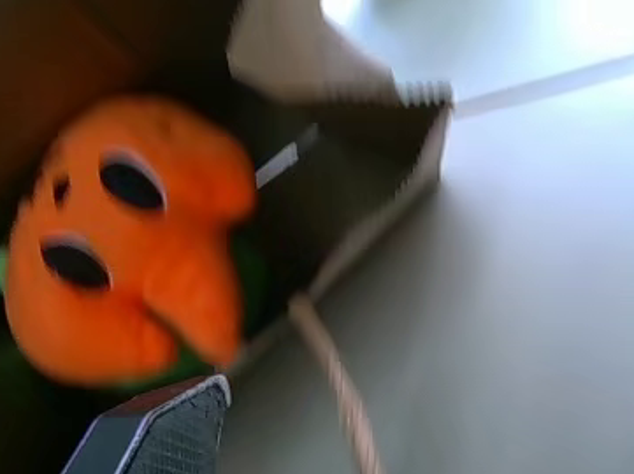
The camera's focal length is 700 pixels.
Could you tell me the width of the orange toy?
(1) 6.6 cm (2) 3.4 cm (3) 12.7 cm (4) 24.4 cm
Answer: (1)
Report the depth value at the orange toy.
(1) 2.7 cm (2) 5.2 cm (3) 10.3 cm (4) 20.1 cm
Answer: (4)
